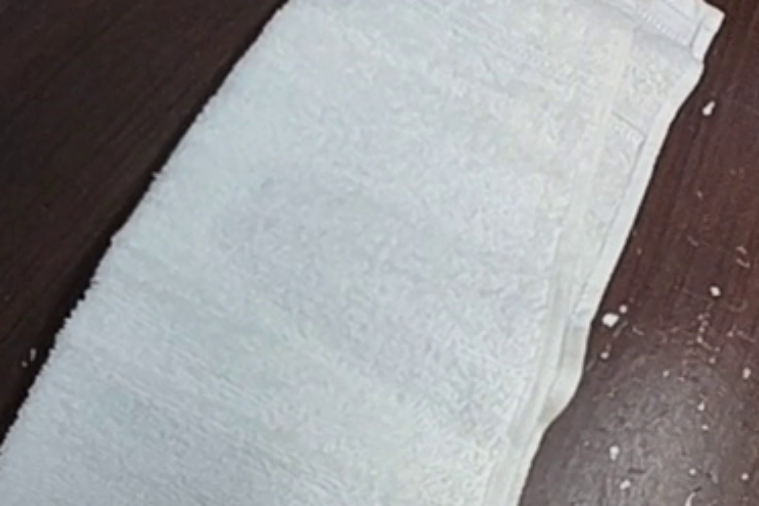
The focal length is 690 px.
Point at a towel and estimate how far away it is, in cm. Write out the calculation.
Position in the image: (313, 368)
Opposite edges: (99, 268), (526, 472)
Apparent size = sqrt((526 - 99)**2 + (472 - 268)**2) = 473 px
Real size ~ 12.9 cm
Distance = focal length * real size / apparent size = 690 * 12.9 / 473 = 18.8 cm
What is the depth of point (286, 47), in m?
0.209
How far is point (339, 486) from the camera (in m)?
0.172
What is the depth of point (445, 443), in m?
0.179
